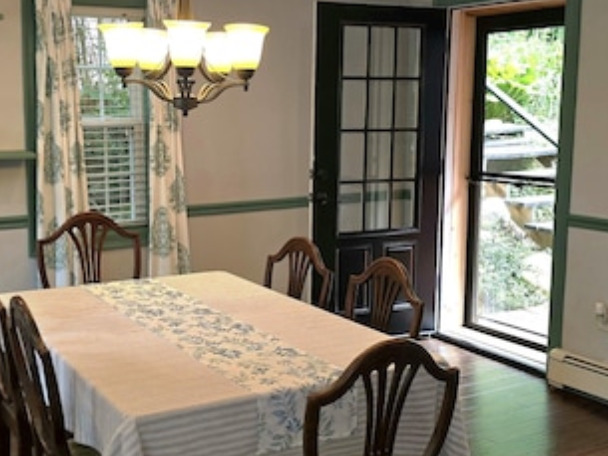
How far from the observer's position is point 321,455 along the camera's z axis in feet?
8.12

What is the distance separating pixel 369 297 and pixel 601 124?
1.79 meters

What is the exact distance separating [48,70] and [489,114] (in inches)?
115

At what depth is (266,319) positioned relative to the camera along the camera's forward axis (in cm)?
315

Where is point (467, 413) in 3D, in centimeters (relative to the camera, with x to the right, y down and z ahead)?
(82, 94, 442)

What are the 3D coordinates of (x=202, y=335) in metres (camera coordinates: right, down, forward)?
(-0.35, 0.37, 2.92)

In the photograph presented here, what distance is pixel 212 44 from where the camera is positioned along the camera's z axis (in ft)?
9.11

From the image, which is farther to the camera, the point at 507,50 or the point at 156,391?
the point at 507,50

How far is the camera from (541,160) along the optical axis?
219 inches

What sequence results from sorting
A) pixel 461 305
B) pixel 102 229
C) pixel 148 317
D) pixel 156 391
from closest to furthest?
pixel 156 391, pixel 148 317, pixel 102 229, pixel 461 305

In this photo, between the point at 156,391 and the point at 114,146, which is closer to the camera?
the point at 156,391

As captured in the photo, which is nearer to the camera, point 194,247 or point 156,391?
point 156,391

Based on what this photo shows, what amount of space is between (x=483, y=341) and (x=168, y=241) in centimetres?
226

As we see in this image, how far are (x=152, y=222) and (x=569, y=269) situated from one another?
2.28 meters

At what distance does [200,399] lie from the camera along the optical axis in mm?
2309

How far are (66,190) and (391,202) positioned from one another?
2.19 metres

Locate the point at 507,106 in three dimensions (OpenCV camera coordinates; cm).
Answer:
(131, -79, 569)

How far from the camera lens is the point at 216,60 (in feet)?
9.19

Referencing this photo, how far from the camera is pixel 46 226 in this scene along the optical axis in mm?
4391

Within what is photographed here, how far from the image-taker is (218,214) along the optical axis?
5.09 meters

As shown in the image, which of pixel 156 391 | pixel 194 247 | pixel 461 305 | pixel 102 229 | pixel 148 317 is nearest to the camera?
pixel 156 391

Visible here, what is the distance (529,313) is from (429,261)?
751 mm

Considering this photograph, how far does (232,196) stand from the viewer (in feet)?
16.8
